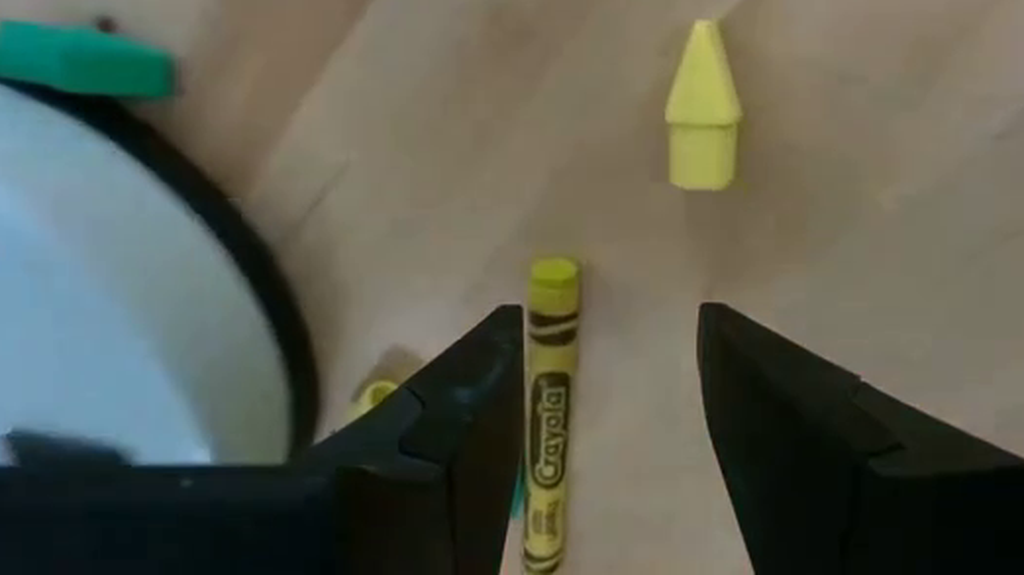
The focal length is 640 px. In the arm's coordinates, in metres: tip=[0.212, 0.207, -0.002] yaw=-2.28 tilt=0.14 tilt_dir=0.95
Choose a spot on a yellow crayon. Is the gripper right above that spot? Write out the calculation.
Yellow crayon: pixel (550, 424)
Spot straight below the gripper: (619, 326)
Error right in the image ≈ -0.012 m
Error up in the image ≈ -0.020 m
Image right, in the arm's axes = (cos(yaw), sin(yaw)) = (cos(-2.28), sin(-2.28)) = (-0.651, -0.759)
Image up, in the arm's axes = (-sin(yaw), cos(yaw)) = (0.759, -0.651)
Move = error right * image right + error up * image up = -0.012 * (-0.651, -0.759) + (-0.020) * (0.759, -0.651) = (-0.007, 0.022) m
New position = tip + move = (0.212, 0.207) + (-0.007, 0.022) = (0.205, 0.229) m
Distance to move = sqrt((-0.007)^2 + 0.022^2) = 0.023 m
Lined up (within 0.02 m)? 0.023 >= 0.02, so no
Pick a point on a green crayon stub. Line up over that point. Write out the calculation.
Green crayon stub: pixel (77, 63)
Spot straight below the gripper: (619, 326)
Error right in the image ≈ -0.081 m
Error up in the image ≈ 0.047 m
Image right, in the arm's axes = (cos(yaw), sin(yaw)) = (cos(-2.28), sin(-2.28)) = (-0.651, -0.759)
Image up, in the arm's axes = (-sin(yaw), cos(yaw)) = (0.759, -0.651)
Move = error right * image right + error up * image up = -0.081 * (-0.651, -0.759) + 0.047 * (0.759, -0.651) = (0.088, 0.031) m
New position = tip + move = (0.212, 0.207) + (0.088, 0.031) = (0.300, 0.238) m
Distance to move = sqrt(0.088^2 + 0.031^2) = 0.093 m
Lined up before the move (within 0.02 m)? 0.093 >= 0.02, so no
